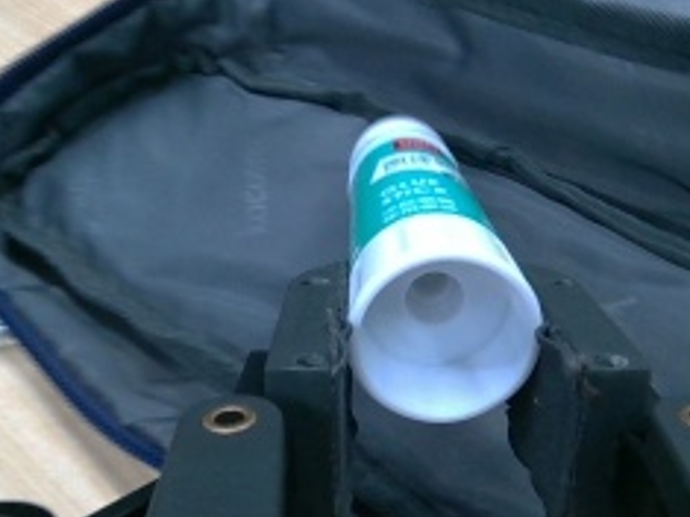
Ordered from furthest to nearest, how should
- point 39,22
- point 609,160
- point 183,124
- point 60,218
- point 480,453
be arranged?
point 39,22 > point 183,124 > point 60,218 > point 609,160 > point 480,453

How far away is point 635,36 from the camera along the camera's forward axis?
135 mm

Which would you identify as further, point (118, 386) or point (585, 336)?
point (118, 386)

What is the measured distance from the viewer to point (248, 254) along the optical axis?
171 mm

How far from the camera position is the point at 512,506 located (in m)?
0.124

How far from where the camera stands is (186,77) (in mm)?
219

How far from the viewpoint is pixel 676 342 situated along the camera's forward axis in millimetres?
136

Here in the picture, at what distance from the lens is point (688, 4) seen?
0.449ft

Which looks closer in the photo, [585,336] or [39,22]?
[585,336]

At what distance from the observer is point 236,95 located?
0.690 feet

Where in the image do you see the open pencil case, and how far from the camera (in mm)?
[121,207], 183 mm

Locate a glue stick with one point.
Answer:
(427, 280)

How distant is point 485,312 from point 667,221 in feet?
0.286

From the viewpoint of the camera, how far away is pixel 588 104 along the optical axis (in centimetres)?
15.1

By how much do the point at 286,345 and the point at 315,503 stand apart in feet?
0.064

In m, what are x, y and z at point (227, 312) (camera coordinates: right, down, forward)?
(-0.028, 0.013, 0.158)

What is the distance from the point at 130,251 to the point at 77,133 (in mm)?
54

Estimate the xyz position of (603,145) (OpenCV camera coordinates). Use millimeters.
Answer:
(63, -28, 154)
